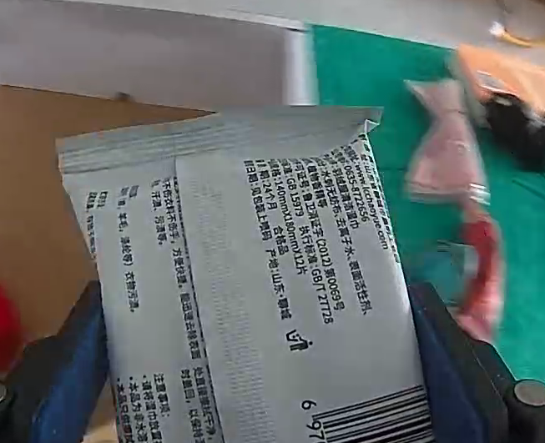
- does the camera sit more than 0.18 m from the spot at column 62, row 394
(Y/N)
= N.
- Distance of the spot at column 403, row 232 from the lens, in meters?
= 0.414
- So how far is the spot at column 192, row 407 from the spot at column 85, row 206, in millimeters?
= 55
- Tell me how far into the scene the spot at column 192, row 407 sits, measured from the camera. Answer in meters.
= 0.098
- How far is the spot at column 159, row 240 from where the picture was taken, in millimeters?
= 114
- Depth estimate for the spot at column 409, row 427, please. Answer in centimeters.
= 9.7
